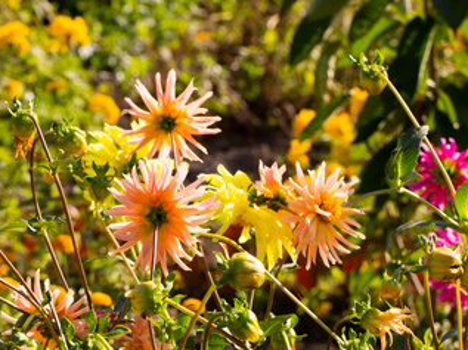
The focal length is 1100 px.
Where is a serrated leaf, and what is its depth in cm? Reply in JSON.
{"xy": [406, 154], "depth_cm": 92.7}
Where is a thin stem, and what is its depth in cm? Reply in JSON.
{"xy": [67, 216], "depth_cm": 96.4}
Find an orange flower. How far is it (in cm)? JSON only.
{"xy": [160, 213], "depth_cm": 89.5}
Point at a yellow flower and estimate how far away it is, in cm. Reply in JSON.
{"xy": [250, 216], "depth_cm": 96.2}
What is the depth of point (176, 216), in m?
0.89
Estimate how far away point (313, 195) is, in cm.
93.6
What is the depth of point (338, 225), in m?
0.94
